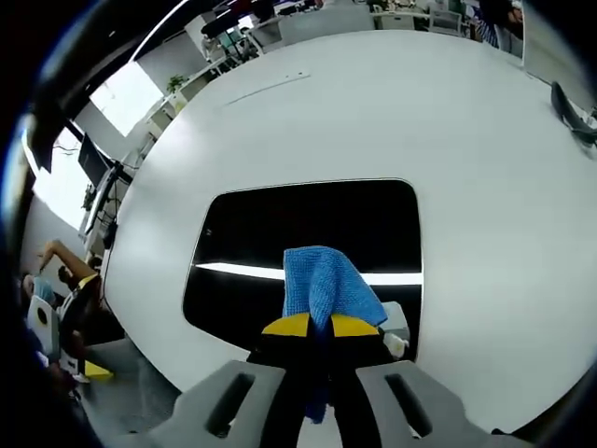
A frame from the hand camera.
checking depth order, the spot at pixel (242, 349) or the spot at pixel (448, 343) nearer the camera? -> The nearer one is the spot at pixel (448, 343).
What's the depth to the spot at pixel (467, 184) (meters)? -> 0.135 m, roughly.
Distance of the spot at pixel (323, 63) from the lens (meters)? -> Roughly 0.345 m from the viewpoint.
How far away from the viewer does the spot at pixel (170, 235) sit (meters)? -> Close to 0.236 m.
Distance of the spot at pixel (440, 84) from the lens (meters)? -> It's about 0.206 m away.
